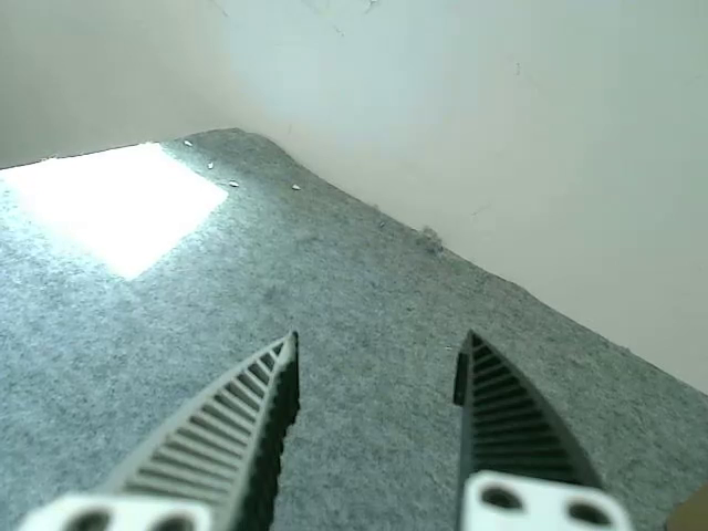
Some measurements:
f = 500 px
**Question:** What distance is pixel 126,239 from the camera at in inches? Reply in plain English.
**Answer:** The estimated depth of pixel 126,239 from the camera is 14.5 inches.

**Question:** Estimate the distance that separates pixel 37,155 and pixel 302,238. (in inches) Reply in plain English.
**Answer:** The distance separating pixel 37,155 and pixel 302,238 is roughly 29.1 inches.

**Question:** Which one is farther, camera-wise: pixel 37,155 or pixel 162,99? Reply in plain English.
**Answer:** Looking at pixel 37,155 and pixel 162,99, the one further back is pixel 37,155.

